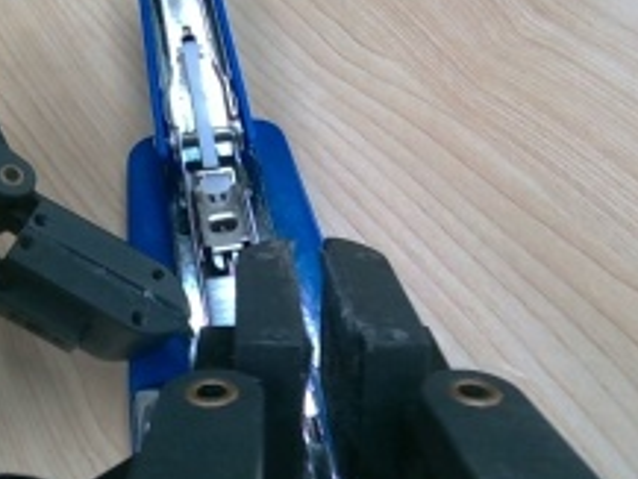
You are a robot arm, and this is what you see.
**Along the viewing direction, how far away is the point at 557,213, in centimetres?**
19.4 centimetres

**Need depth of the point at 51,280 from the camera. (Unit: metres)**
0.120 metres

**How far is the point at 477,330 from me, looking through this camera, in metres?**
0.170 metres

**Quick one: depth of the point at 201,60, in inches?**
7.1 inches

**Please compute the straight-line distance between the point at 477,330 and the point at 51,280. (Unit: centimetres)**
10.7 centimetres

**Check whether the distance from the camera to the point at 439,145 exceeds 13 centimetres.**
yes

